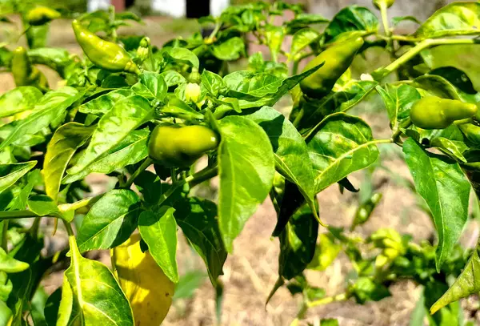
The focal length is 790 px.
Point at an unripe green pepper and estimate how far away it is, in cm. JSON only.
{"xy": [181, 144], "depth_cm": 42.9}
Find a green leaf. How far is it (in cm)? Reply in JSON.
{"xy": [242, 174], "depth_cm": 39.1}
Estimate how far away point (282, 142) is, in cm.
45.4
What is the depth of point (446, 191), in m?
0.464
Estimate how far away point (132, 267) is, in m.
0.607
